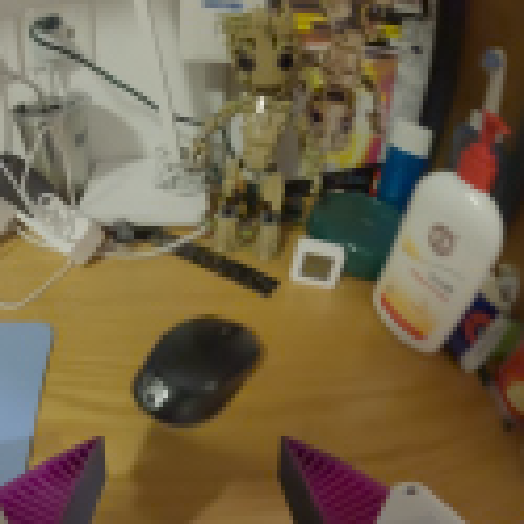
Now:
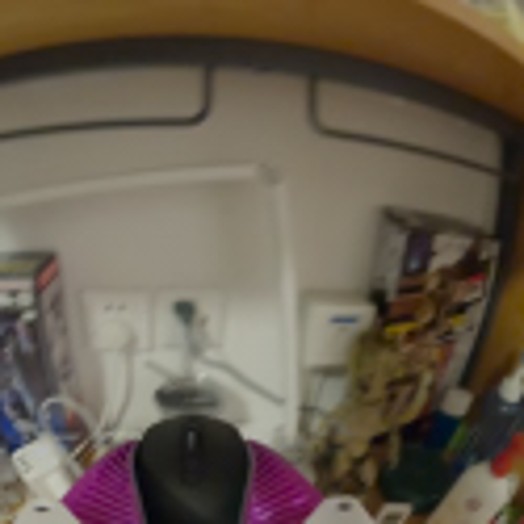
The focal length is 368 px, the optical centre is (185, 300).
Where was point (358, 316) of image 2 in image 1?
[240, 2]
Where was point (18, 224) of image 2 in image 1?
out of view
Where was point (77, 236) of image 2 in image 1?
out of view
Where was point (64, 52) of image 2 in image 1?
out of view
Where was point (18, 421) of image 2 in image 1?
out of view
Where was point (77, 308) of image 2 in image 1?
out of view
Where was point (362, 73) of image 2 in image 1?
out of view
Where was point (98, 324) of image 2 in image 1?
out of view
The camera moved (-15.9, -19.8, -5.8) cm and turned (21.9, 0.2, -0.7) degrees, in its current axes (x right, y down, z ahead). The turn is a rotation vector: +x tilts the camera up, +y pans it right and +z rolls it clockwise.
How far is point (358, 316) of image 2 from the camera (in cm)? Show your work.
Match in image 1: (240, 2)
Lens distortion: too large to triangulate
Estimated depth ≈ 42.7 cm
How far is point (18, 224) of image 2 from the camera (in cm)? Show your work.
Match in image 1: out of view, so can't triangulate
Estimated depth ≈ 43.1 cm
